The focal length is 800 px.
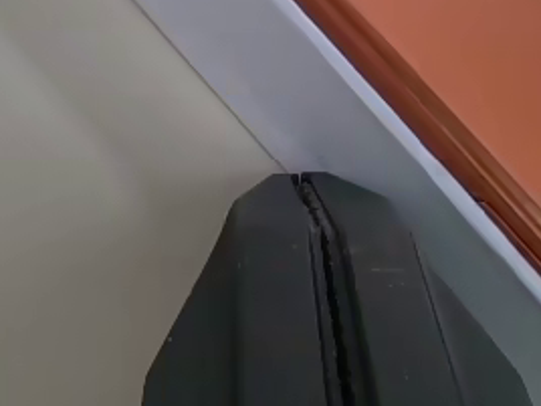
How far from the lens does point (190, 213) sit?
0.098m

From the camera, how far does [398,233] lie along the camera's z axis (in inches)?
3.19

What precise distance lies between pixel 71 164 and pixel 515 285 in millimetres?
53

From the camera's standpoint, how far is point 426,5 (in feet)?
0.340

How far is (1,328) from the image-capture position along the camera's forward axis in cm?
8.4

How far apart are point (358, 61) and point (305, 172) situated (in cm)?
1.5

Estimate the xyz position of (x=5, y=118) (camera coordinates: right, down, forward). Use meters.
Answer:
(-0.031, -0.010, 0.092)

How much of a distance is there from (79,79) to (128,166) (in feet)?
0.042

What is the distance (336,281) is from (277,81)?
37mm

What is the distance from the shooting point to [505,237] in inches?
3.63

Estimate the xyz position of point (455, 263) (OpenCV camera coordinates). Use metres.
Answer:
(0.021, 0.007, 0.093)

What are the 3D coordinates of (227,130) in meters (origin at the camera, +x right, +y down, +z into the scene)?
(-0.006, -0.010, 0.105)

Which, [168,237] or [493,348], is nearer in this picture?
[493,348]

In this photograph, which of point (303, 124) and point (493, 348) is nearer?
point (493, 348)

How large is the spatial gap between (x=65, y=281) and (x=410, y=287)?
0.040m

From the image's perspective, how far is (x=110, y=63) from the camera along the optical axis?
102 millimetres

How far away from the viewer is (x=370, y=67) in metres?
0.097

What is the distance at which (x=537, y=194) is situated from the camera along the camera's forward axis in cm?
9.8

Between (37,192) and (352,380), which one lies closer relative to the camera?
(352,380)

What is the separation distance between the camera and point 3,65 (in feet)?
0.310

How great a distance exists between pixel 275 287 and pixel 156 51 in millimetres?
50
